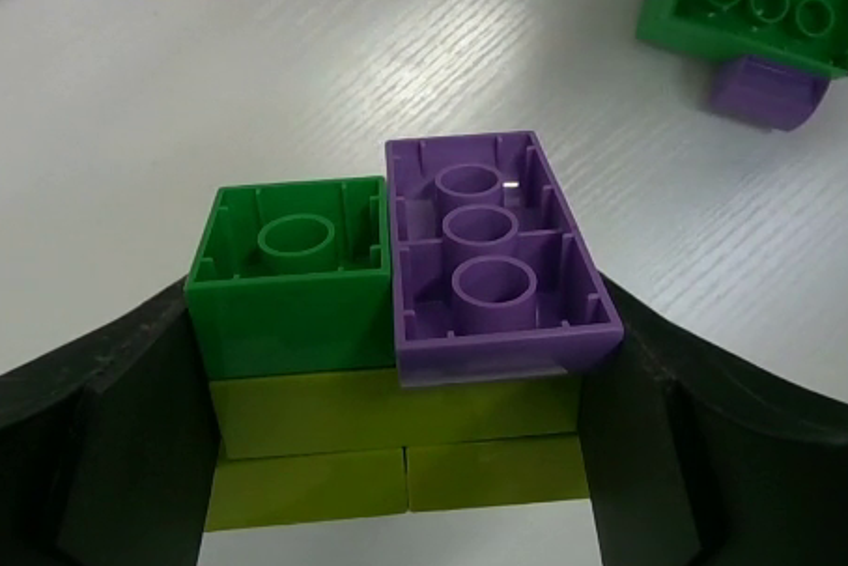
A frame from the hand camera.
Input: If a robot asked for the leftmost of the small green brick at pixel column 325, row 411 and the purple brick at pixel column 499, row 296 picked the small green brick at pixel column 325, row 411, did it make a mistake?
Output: No
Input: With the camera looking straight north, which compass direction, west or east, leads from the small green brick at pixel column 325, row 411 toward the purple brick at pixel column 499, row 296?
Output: East
